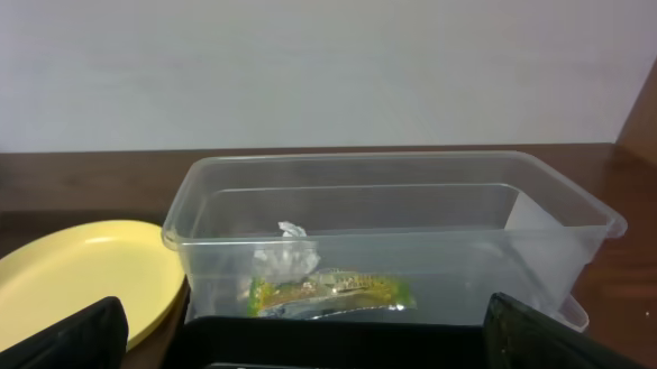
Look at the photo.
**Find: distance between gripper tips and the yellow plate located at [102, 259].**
339mm.

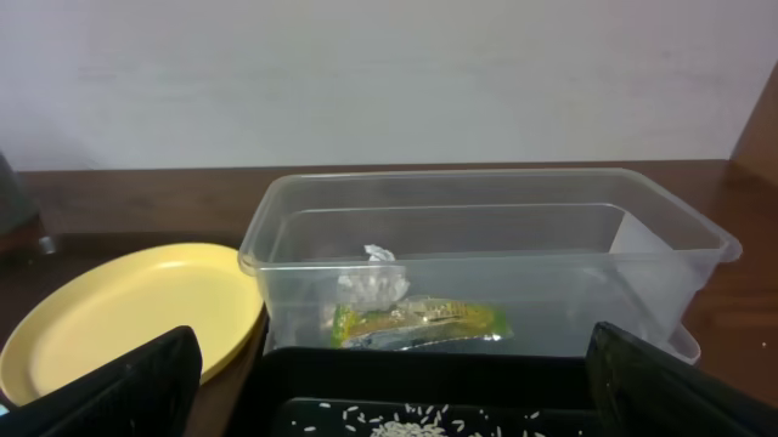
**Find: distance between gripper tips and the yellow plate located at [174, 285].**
339mm.

